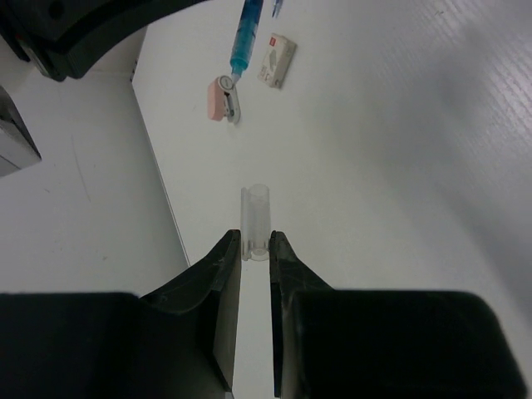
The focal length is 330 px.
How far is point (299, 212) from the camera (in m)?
0.391
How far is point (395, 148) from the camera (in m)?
0.289
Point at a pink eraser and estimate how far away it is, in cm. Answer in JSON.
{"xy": [218, 100], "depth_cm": 44.9}
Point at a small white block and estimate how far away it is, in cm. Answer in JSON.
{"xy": [277, 60], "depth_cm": 37.2}
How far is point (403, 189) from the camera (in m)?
0.287
